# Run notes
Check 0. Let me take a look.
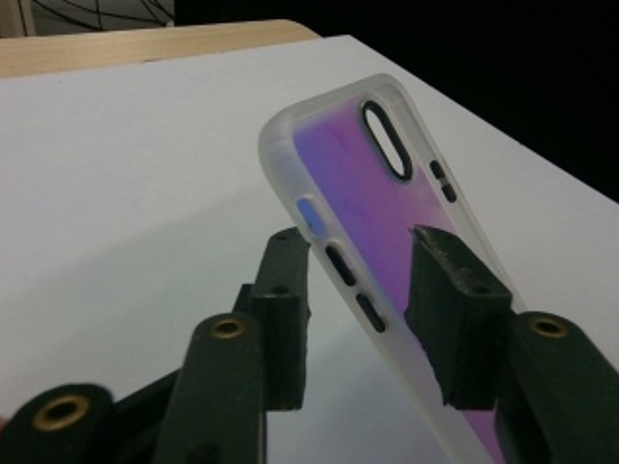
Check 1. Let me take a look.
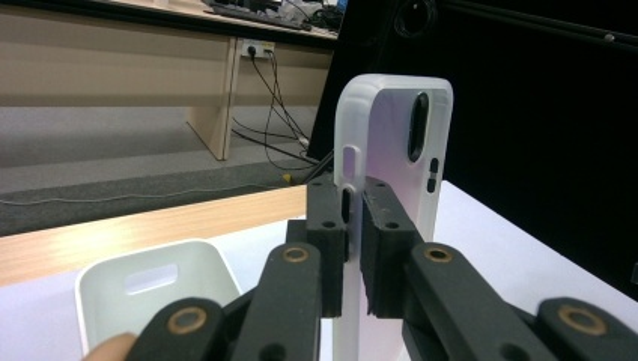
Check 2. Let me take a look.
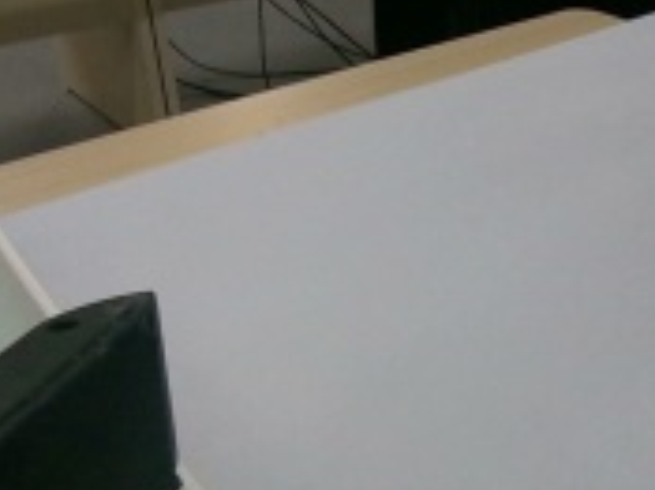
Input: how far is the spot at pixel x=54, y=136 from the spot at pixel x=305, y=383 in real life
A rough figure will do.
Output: ~181 centimetres
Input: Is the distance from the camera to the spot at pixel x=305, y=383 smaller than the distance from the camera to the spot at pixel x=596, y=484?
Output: no
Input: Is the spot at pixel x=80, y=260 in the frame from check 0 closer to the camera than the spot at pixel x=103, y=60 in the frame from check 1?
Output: yes
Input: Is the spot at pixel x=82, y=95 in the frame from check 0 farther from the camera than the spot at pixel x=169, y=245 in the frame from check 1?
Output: yes
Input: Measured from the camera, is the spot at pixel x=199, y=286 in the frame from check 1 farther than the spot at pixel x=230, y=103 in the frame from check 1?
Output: no
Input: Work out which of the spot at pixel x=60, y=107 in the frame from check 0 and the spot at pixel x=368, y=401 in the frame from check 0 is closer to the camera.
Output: the spot at pixel x=368, y=401 in the frame from check 0
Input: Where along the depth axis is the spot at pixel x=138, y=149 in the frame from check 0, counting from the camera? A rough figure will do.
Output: ~27 centimetres
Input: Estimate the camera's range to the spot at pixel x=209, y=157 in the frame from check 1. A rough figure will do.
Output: ~180 centimetres
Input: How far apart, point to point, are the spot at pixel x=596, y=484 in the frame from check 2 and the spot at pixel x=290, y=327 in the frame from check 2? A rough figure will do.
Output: ~14 centimetres
